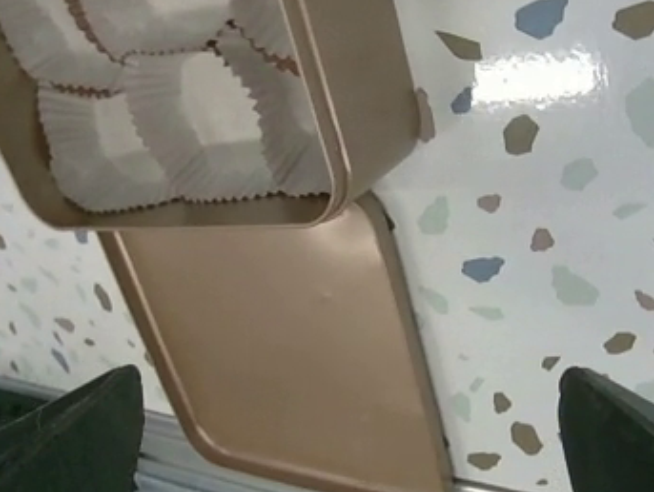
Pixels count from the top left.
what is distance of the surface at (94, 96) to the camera 33.6 cm.
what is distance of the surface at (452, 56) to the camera 27.0 cm.
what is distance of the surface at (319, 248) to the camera 34.8 cm.
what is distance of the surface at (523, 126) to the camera 26.8 cm.
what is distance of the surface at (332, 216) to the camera 26.2 cm.
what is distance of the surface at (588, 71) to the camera 24.6 cm.
